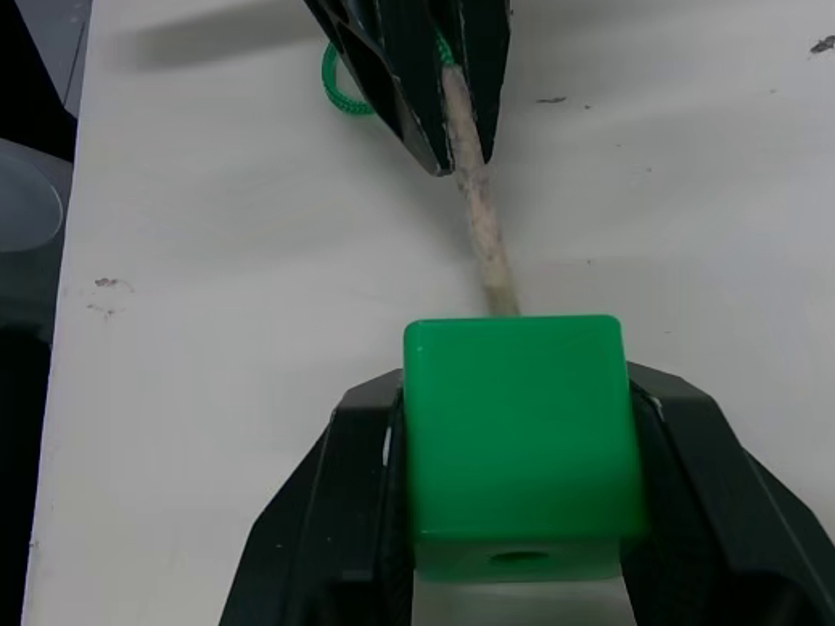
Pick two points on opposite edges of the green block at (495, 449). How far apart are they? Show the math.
Real size ~ 2.7 cm
Edges: (408, 453), (638, 444)
Size in pixels = sqrt((638 - 408)**2 + (453 - 444)**2) = 230 px
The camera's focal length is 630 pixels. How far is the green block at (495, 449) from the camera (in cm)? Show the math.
Distance from the camera = focal length * real size / size in pixels = 630 * 2.7 / 230 = 7.4 cm
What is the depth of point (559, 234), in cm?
11.3
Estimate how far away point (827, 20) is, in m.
0.134
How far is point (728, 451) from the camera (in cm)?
6.7
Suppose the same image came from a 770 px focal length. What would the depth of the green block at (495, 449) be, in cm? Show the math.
Distance from the camera = focal length * real size / size in pixels = 770 * 2.7 / 230 = 9.0 cm
